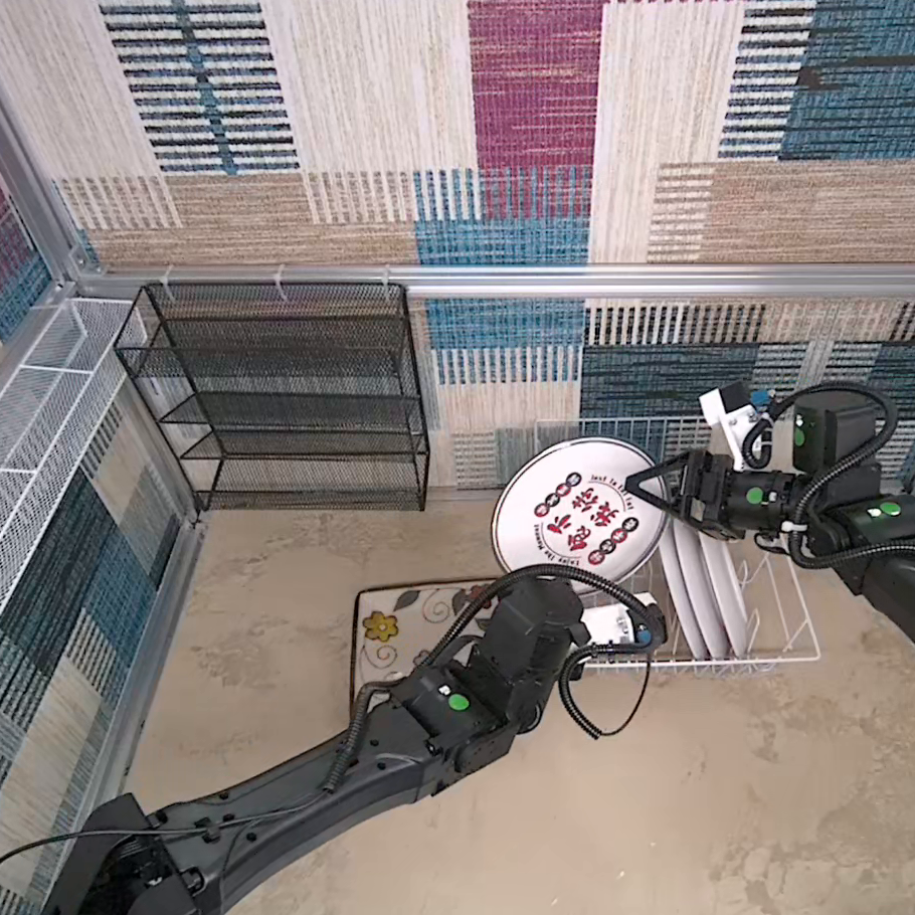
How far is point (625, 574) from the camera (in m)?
0.745
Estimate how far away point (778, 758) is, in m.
0.940
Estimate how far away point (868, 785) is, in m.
0.918
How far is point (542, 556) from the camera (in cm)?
81.3
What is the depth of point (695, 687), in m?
1.003
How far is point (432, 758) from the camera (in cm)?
53.1
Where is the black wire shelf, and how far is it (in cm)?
(285, 396), 112.1 cm
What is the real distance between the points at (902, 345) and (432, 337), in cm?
65.8
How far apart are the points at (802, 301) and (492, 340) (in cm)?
42.2
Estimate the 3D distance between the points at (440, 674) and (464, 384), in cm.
63.3
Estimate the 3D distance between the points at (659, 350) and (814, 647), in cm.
46.3
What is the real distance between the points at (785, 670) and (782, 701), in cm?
4.4
